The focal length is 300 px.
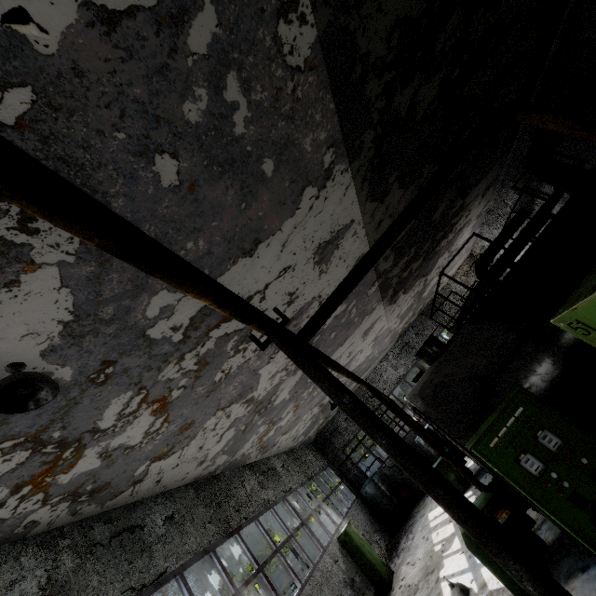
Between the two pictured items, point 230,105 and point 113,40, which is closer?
point 113,40

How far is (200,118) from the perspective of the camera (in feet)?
10.9

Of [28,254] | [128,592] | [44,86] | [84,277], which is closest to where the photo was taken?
[44,86]

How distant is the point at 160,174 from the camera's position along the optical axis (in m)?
3.36

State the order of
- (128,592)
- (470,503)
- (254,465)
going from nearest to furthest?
(470,503)
(128,592)
(254,465)

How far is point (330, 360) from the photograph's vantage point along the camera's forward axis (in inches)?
138

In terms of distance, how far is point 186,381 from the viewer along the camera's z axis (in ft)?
19.9

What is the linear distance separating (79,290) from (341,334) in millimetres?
9199

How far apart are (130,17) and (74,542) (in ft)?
27.5

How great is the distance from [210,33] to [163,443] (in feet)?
24.5

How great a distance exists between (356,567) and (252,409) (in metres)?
8.69

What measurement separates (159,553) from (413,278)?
13.5 metres

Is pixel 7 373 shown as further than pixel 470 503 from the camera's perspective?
Yes

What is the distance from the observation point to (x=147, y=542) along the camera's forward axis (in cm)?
685

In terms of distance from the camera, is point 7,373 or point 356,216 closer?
point 7,373

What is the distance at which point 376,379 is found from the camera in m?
21.5

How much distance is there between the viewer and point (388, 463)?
19.6 meters

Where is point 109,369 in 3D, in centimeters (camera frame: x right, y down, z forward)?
(-283, 107, 446)

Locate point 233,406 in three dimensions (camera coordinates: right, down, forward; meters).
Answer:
(-1.81, 3.03, 8.34)

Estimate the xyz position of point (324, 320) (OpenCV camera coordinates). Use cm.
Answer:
(23, 20, 262)

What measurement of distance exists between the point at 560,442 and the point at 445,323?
59.2ft

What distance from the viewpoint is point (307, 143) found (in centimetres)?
464

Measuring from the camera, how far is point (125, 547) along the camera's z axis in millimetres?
6414
